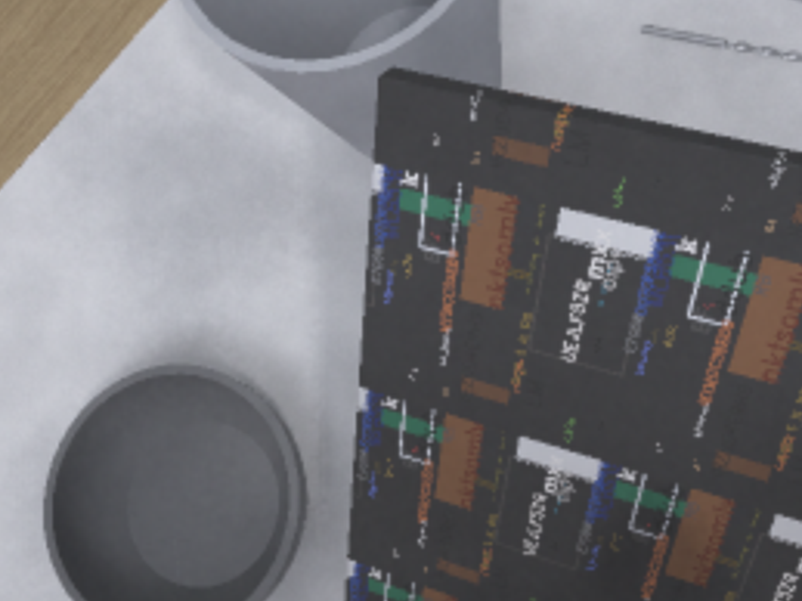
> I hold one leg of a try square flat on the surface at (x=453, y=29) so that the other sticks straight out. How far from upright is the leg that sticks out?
approx. 83°
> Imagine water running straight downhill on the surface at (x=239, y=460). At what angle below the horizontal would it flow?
approx. 0°
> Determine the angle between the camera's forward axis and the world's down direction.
approx. 19°
